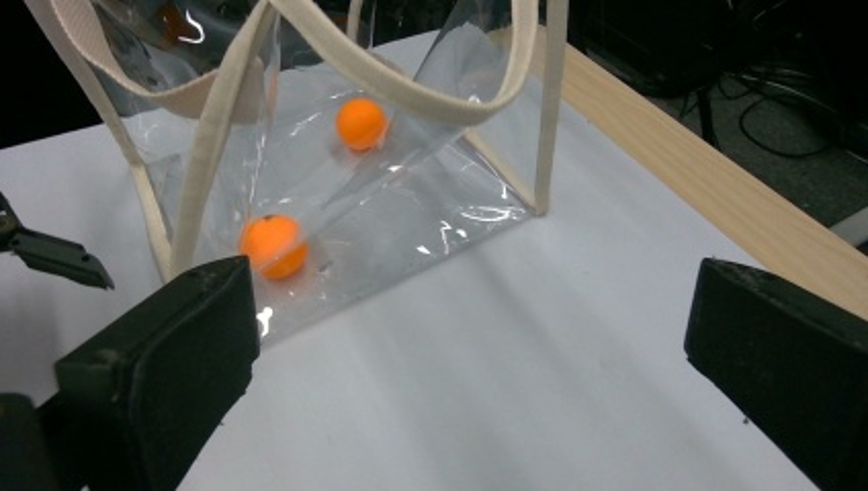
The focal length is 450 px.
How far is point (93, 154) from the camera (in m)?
0.364
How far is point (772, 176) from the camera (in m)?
1.236
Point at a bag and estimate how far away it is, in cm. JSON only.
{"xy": [336, 156], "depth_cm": 36.6}
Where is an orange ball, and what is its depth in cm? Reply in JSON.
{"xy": [269, 244], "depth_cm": 27.2}
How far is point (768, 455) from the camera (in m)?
0.229
